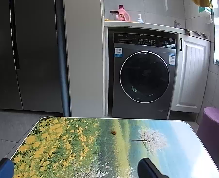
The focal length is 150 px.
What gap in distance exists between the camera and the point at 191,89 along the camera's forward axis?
1.414 meters

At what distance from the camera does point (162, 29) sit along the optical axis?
1.248 m

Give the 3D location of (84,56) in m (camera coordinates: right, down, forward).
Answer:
(-0.201, -0.282, 1.252)

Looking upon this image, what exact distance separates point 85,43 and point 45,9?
0.530 metres

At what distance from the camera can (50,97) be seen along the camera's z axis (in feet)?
4.570

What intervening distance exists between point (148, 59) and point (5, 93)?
5.204ft

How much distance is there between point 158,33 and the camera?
4.174 feet

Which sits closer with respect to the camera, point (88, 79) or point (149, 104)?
point (88, 79)

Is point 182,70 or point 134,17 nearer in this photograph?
point 182,70

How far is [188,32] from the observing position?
122.2 cm

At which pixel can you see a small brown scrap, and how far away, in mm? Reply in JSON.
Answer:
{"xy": [113, 132], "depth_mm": 455}

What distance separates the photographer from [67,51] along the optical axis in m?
1.240

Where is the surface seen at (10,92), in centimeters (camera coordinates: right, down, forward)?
(-111.9, 0.3, 142.5)

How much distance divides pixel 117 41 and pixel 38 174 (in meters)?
1.214

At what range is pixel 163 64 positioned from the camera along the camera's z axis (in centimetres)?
131.2

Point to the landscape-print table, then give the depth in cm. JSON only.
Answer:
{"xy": [68, 170], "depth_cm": 29.5}

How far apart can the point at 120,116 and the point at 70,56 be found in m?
0.749

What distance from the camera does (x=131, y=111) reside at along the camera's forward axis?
1.456 meters

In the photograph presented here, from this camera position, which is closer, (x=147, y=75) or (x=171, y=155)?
(x=171, y=155)
